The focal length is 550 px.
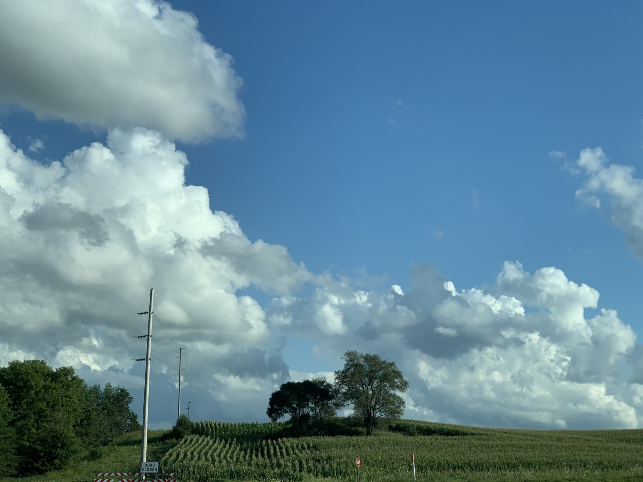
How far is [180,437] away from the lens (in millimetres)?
78062

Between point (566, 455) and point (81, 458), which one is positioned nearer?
point (566, 455)

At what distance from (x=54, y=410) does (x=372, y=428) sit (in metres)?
43.1

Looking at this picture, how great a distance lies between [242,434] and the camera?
79.4 m

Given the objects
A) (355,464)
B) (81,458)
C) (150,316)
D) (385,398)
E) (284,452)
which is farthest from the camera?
(385,398)

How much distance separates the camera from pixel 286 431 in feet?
257

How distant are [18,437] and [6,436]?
13.7 m

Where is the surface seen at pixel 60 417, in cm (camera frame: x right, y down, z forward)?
(-2949, 1998, 6166)

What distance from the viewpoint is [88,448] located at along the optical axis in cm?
7306

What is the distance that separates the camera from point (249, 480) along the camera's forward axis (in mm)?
38125

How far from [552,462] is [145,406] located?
30.5 m

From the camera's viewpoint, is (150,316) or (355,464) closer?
(150,316)

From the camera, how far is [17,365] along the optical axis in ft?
243

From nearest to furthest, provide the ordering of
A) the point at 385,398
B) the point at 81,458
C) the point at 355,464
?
the point at 355,464, the point at 81,458, the point at 385,398

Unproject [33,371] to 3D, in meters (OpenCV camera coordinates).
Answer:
(-39.18, 17.80, 74.19)

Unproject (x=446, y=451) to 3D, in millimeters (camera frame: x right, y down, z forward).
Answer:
(11496, 19314, 50094)

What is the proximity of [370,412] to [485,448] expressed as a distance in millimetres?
25004

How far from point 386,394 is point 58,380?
47.1 meters

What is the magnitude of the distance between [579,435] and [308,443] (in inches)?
1361

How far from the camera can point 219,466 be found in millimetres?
45250

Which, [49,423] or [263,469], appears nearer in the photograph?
[263,469]

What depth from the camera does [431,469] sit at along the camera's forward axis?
138 ft

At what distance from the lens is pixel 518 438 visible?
209ft
